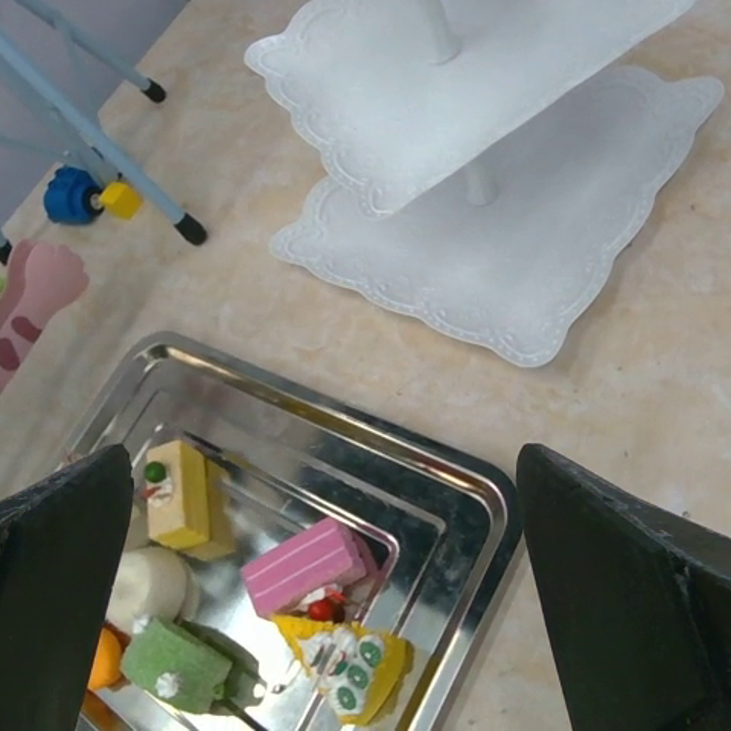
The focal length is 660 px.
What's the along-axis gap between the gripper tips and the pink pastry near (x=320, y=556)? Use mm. Still 82 mm.
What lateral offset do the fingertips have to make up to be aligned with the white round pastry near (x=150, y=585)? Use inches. 4.5 in to the left to line up with the white round pastry near (x=150, y=585).
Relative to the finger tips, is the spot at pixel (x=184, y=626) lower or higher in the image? The spot at pixel (x=184, y=626) is lower in the image.
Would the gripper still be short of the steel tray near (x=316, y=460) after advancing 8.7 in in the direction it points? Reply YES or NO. NO
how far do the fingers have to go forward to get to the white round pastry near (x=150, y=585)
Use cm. 8.2 cm in the pointing direction.
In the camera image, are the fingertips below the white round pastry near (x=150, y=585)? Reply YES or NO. NO.
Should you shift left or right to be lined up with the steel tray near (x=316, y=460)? Pretty sure it's left.
